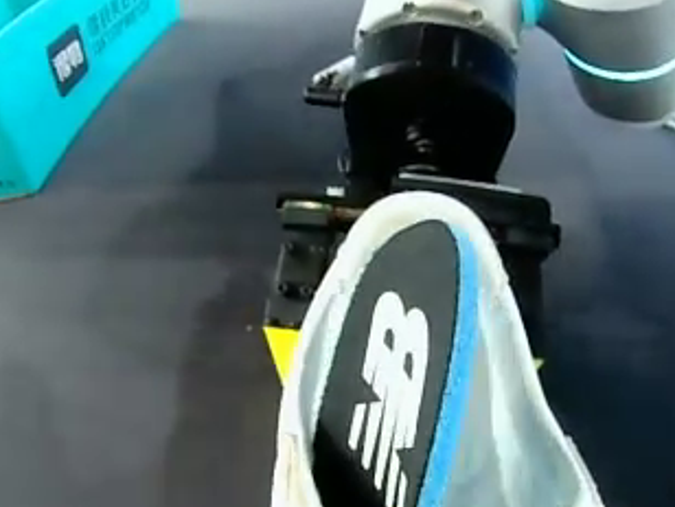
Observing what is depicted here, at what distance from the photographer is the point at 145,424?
21.7cm

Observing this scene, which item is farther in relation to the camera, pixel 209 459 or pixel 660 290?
pixel 660 290

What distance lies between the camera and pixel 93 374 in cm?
23.5

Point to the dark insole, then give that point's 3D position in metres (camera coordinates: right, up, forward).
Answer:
[386, 387], at (0.013, -0.037, 0.123)

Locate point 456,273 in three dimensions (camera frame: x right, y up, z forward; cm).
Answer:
(3.1, -0.5, 11.8)

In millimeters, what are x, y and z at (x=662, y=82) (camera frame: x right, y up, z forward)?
(217, 134, 253)

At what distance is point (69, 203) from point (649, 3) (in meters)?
0.421

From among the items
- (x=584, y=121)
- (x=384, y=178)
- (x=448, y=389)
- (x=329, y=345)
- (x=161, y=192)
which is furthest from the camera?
(x=584, y=121)

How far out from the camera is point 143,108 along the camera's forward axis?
40.7cm

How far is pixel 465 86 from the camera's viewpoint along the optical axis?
0.498 ft

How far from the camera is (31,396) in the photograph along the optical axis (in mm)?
225

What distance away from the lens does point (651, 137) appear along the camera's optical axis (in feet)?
1.326

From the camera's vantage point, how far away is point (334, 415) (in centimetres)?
13.5

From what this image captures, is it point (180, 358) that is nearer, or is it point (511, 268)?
point (511, 268)

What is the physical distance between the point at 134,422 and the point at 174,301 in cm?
7.6

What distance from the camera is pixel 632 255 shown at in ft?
0.956

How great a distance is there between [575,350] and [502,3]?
0.207 metres

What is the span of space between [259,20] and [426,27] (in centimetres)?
45.6
